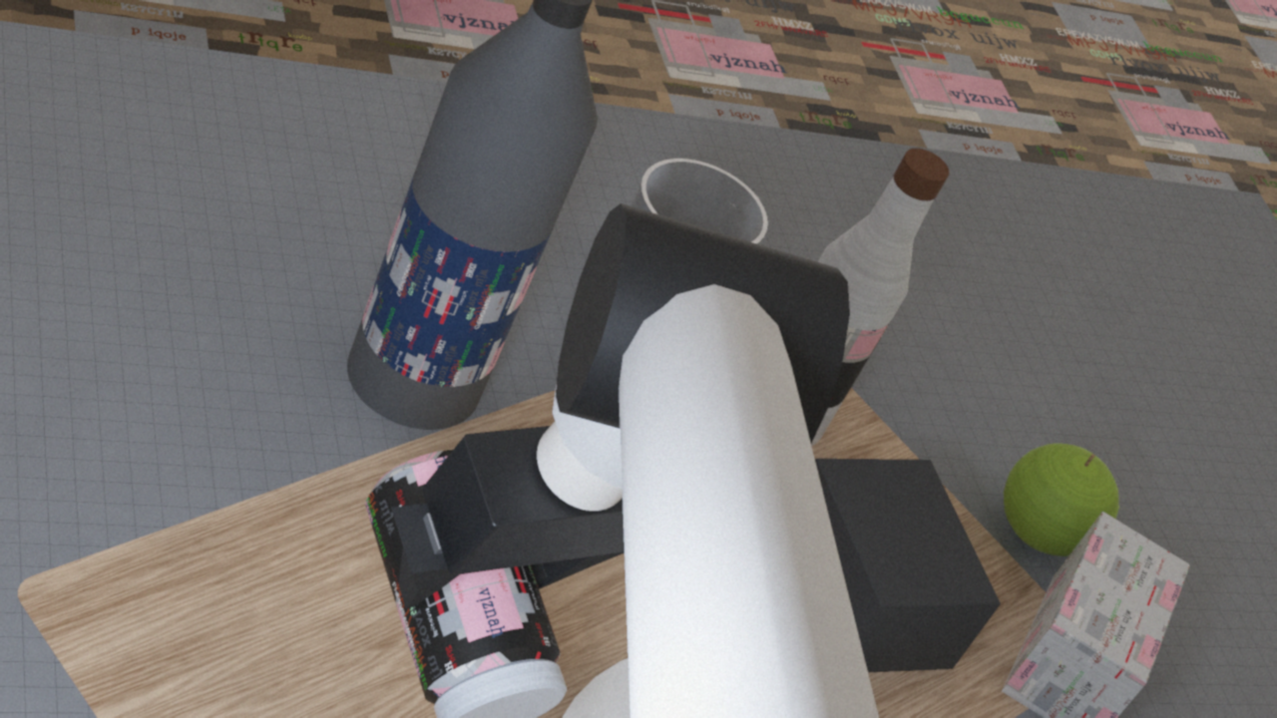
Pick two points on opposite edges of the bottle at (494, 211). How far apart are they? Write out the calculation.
True size: about 8.6 cm
Endpoints: (411, 181), (551, 232)
Size in pixels = sqrt((551 - 411)^2 + (232 - 181)^2) = 149 px
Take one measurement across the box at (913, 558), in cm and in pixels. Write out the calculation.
True size: about 13.5 cm
Endpoints: (889, 459), (941, 669)
Size in pixels = sqrt((941 - 889)^2 + (669 - 459)^2) = 216 px
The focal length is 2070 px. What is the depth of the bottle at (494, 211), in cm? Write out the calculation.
Distance = focal length * true size / size in pixels = 2070 * 8.6 / 149 = 119.5 cm
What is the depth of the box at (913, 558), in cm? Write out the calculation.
Distance = focal length * true size / size in pixels = 2070 * 13.5 / 216 = 129.4 cm
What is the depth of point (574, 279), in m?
1.45
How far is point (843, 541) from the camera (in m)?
1.26
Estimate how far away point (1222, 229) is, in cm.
179.7
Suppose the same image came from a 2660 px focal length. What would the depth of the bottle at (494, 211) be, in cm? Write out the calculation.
Distance = focal length * true size / size in pixels = 2660 * 8.6 / 149 = 153.5 cm
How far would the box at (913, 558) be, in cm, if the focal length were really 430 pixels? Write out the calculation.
Distance = focal length * true size / size in pixels = 430 * 13.5 / 216 = 26.9 cm
